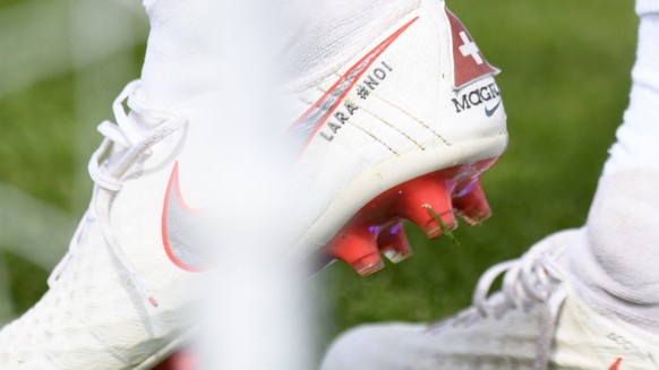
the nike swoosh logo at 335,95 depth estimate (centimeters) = 88
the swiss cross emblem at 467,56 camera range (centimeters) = 89
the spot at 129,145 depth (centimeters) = 90
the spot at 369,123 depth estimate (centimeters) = 88
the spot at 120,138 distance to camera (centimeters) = 90
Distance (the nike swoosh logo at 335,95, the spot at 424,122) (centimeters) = 4
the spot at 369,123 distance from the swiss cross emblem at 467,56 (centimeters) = 5
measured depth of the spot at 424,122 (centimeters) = 88
